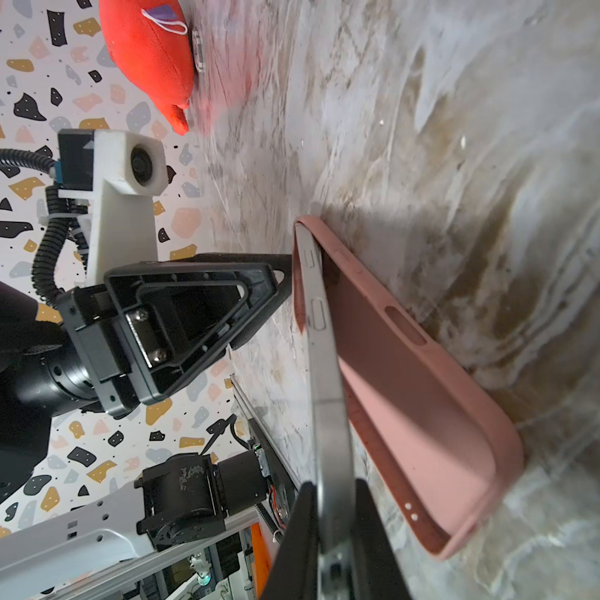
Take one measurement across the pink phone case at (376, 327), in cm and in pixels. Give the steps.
True span ≈ 13.8 cm
Edge pixels: (314, 216), (484, 517)
Apparent span = √((484 - 314)² + (517 - 216)²) = 346 px
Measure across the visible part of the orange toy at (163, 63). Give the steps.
True span ≈ 8.0 cm
Edge pixels: (121, 70), (192, 59)
Apparent span = √((192 - 121)² + (70 - 59)²) = 72 px
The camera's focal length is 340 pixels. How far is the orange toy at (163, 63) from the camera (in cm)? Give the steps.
Distance = focal length · true span / apparent span = 340 · 8.0 / 72 = 37.8 cm
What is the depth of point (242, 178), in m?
0.326
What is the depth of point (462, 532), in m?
0.114
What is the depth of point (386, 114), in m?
0.121
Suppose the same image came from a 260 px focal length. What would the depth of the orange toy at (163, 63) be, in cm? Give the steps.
Distance = focal length · true span / apparent span = 260 · 8.0 / 72 = 28.9 cm
